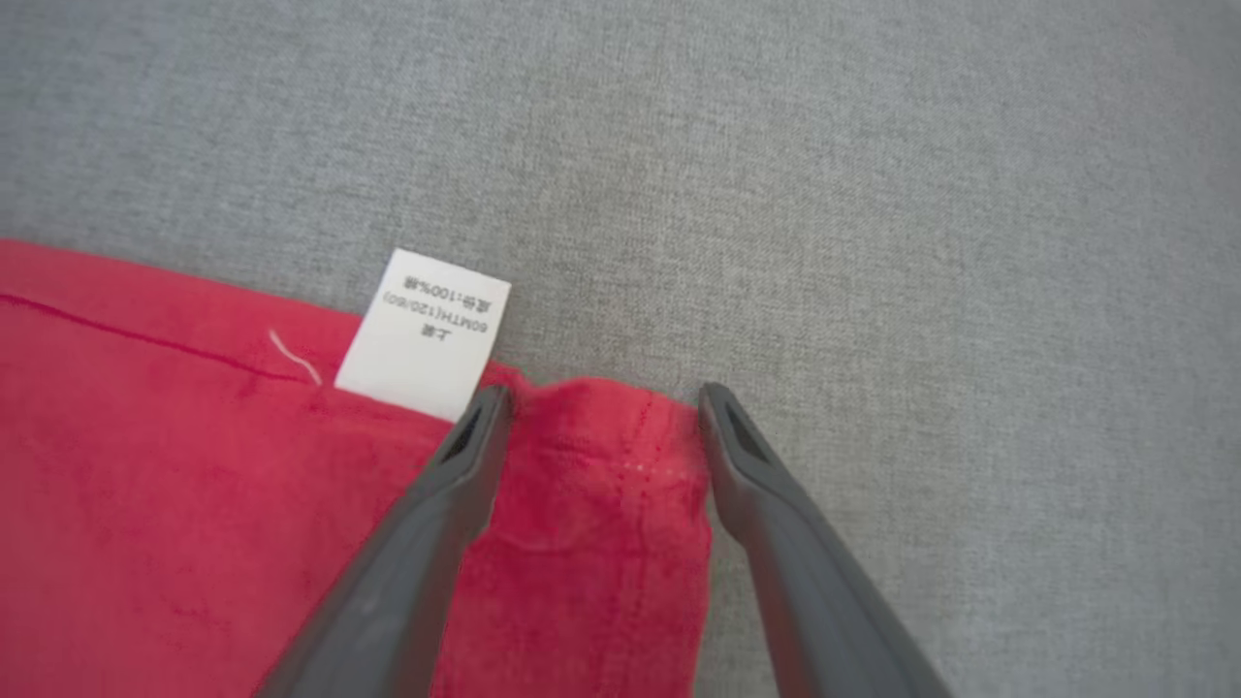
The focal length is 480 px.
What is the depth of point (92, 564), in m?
0.081
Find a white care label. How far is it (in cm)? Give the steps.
Position in the image: (424, 333)
Endpoints: (400, 406), (447, 263)
Size in the image = sqrt((447 - 400)^2 + (406 - 263)^2) = 151 px
Real size: about 3.2 cm
Distance from the camera = focal length * real size / size in the image = 480 * 3.2 / 151 = 10.2 cm
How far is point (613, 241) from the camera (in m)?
0.111
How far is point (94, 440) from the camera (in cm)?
8.5
